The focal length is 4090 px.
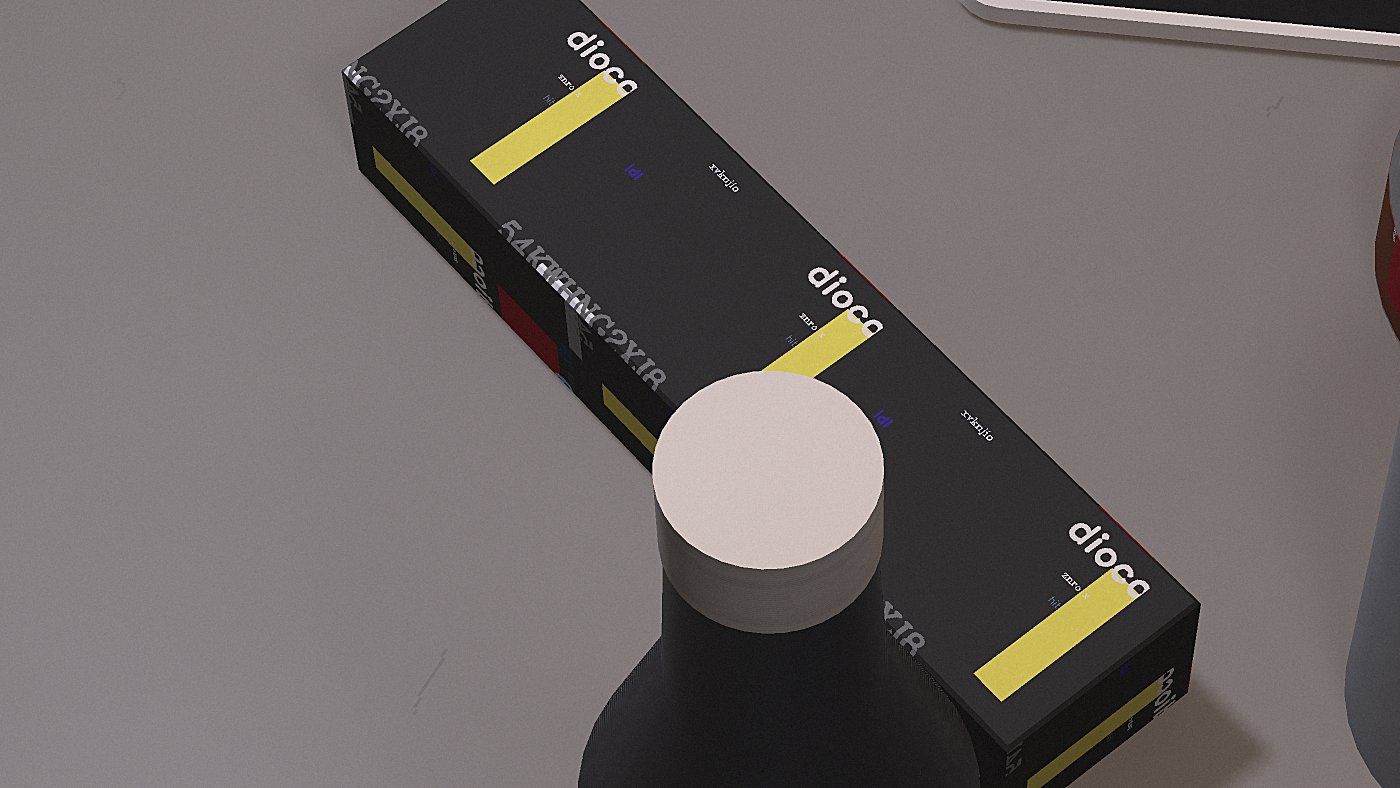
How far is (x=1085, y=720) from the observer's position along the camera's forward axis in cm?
74.1

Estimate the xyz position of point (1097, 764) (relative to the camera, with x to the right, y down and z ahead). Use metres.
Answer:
(0.074, 0.069, 0.762)

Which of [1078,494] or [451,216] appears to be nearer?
[1078,494]

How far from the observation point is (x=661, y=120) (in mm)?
800

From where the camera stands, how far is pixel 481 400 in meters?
0.809

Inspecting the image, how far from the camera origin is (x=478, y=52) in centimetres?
81.0

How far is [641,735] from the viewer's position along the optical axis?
581 mm

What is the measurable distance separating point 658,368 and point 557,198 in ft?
0.144

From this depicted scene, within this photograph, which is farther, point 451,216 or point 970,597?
point 451,216

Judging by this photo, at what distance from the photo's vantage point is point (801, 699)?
1.810ft

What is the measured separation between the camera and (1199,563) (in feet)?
2.573

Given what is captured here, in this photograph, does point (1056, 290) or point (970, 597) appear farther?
point (1056, 290)

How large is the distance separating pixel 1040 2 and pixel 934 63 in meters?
0.025

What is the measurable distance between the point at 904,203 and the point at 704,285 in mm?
69

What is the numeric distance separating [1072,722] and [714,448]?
0.730ft

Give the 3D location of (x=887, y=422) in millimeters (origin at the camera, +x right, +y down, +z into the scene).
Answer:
(35, 5, 761)

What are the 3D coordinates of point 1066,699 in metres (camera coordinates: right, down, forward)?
(0.065, 0.054, 0.729)

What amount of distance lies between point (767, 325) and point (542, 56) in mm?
78

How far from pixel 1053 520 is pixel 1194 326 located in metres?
0.081

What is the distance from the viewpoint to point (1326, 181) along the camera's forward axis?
0.831 m

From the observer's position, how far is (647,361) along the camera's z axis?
0.770 m
